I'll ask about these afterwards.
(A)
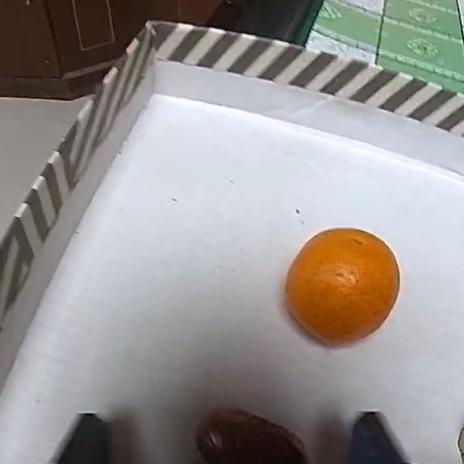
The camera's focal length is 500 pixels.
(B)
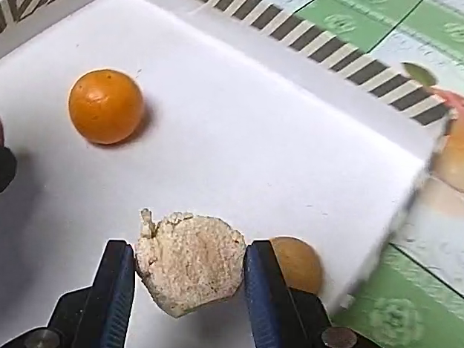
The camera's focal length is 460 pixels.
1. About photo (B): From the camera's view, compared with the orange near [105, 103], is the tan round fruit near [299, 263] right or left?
Right
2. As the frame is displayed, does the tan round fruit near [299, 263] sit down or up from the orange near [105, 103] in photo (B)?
Down
